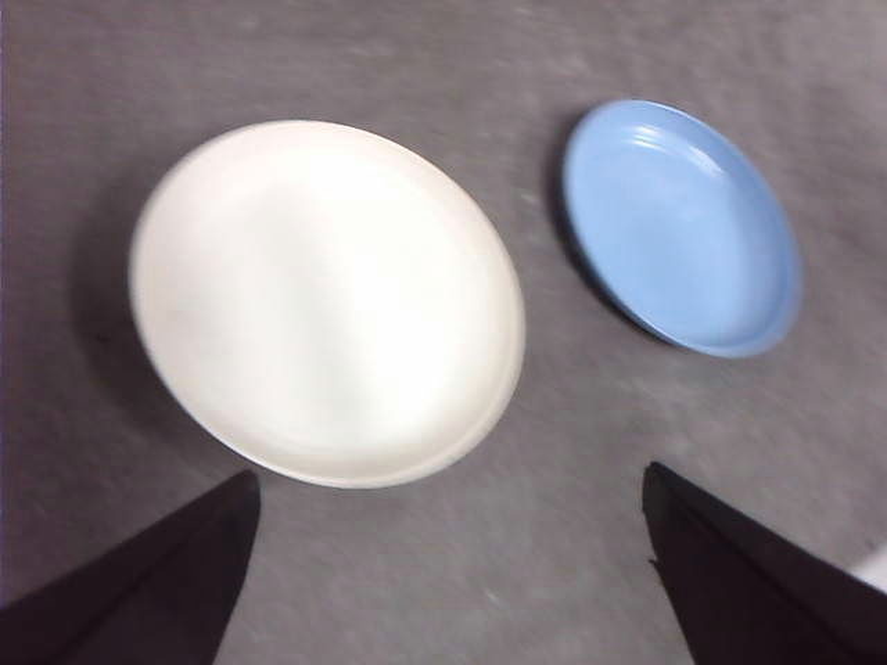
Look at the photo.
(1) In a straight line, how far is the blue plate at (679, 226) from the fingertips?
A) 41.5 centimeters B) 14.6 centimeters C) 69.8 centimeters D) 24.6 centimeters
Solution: A) 41.5 centimeters
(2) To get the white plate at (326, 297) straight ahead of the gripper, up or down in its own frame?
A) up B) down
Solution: B) down
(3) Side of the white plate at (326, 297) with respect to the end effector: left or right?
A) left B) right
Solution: A) left
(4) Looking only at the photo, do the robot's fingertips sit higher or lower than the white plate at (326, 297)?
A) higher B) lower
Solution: B) lower
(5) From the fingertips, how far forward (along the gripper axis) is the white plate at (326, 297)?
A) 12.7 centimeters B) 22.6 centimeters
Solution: B) 22.6 centimeters
